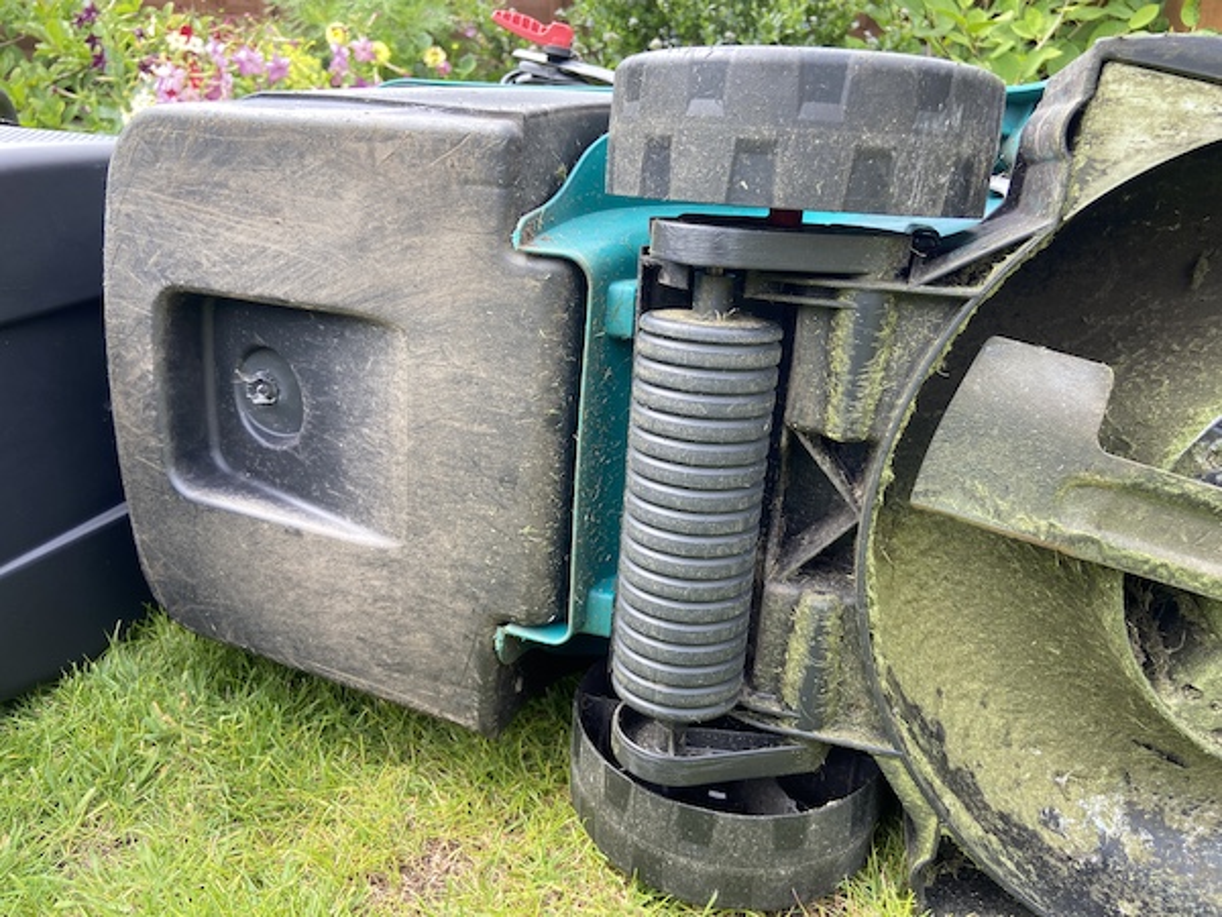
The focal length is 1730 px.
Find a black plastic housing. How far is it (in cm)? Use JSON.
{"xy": [351, 380], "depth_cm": 90.7}
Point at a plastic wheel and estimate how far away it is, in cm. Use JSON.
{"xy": [803, 129], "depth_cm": 72.5}
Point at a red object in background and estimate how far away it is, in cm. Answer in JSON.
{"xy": [534, 29], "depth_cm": 120.0}
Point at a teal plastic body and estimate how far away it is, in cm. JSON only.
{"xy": [607, 353], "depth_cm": 84.7}
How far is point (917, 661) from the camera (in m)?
0.836
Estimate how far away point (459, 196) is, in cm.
83.3
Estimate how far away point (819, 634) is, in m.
0.827
